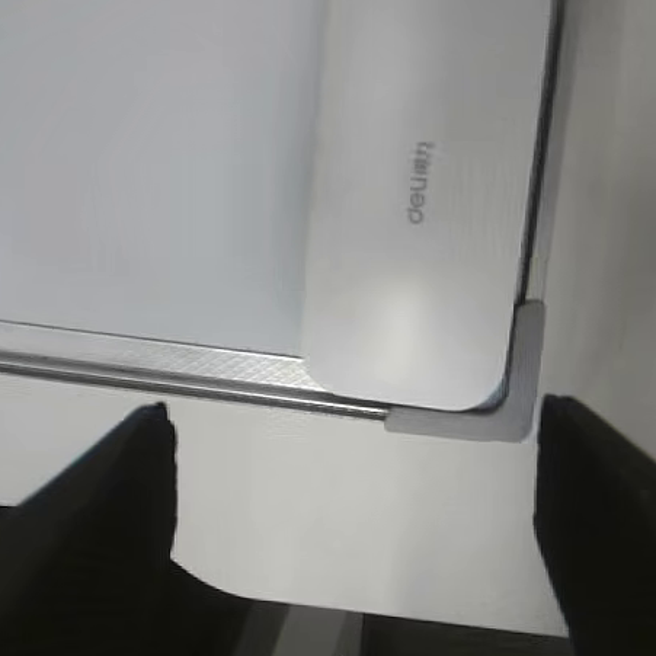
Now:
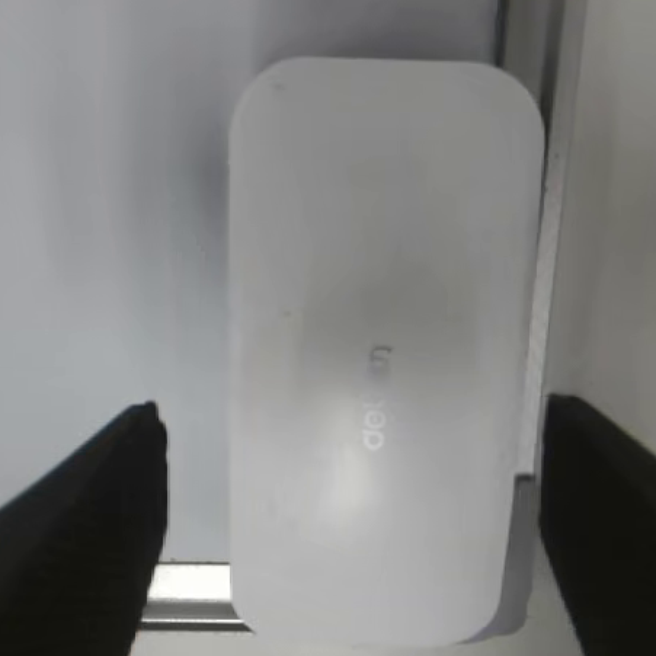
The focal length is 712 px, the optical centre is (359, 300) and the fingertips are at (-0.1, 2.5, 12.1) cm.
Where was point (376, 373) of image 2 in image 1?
[420, 164]
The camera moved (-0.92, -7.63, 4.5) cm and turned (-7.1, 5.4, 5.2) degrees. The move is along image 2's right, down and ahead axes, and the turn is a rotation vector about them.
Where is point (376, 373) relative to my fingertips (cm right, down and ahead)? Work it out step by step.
In image 1: (420, 164)
Lens distortion: small
Without the rotation = (420, 164) rotated by (7.1, -5.4, -5.2) degrees = (337, 68)
Shift in y = 68 − 373 = -305 px
Pixels from centre = 68 − 300 = -232 px
Depth = (focal length × move down − pixels from centre × move ahead) ÷ shift = (712 × (-7.63) − (-232) × 4.5) ÷ (-305) = (-5432.56 − (-1044)) ÷ (-305) = -4388.56 ÷ (-305) = 14.4 cm
Right of the camera = (x − centre x) × depth ÷ focal length = (376 − 359) × 14.4 ÷ 712 = 0.3 cm
Down from the camera = (y − centre y) × depth ÷ focal length = (373 − 300) × 14.4 ÷ 712 = 1.5 cm
From the fingertips = (right, down, depth) − fingertips = (0.3, 1.5, 14.4) − (-0.1, 2.5, 12.1) = (0.4, -1.0, 2.3) cm
Between the fingers? no
